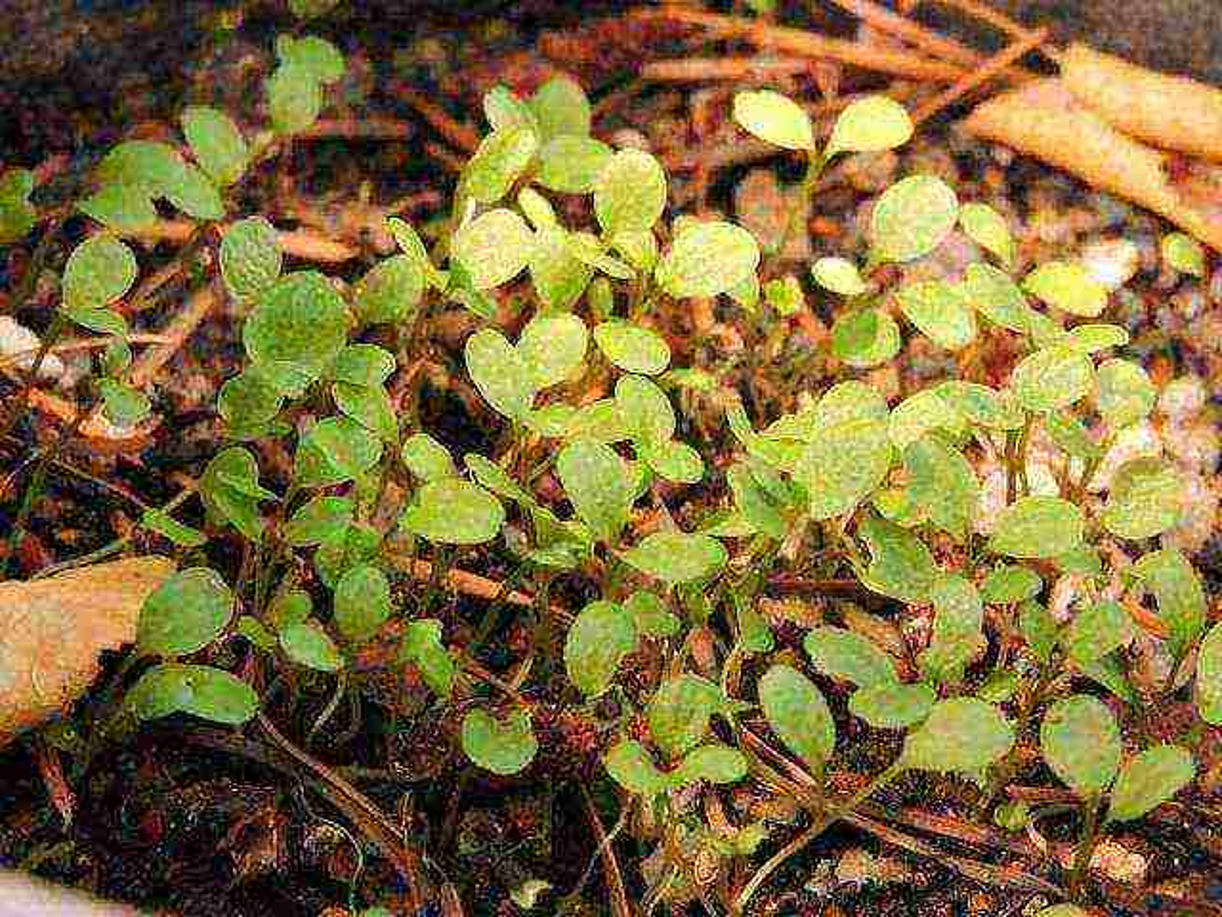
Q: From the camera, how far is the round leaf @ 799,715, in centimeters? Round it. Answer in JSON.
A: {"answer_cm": 21}
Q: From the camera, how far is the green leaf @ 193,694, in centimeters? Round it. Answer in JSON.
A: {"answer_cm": 21}
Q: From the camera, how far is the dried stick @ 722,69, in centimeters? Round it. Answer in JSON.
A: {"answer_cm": 29}
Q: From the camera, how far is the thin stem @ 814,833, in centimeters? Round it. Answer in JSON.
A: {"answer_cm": 22}
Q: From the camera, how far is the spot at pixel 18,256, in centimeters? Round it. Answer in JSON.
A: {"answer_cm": 26}
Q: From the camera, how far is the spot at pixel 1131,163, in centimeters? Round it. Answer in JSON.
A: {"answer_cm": 28}
